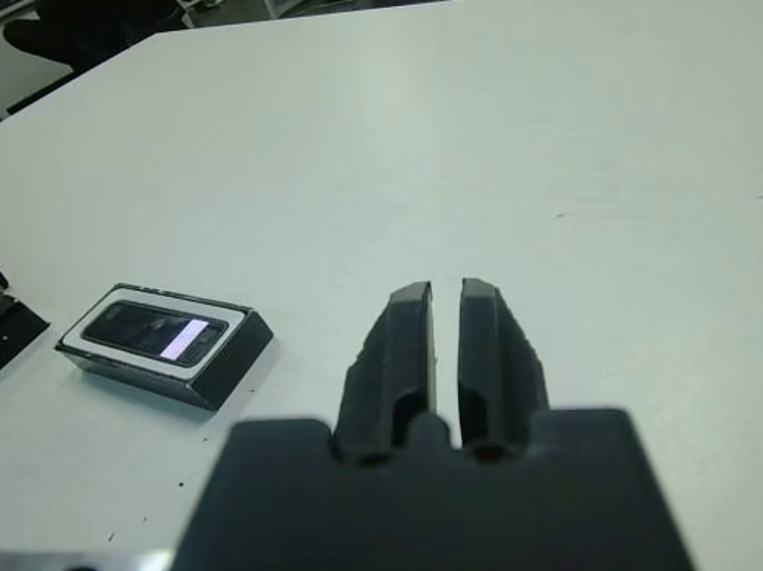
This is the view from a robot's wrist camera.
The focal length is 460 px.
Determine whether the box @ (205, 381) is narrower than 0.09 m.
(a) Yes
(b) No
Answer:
(a)
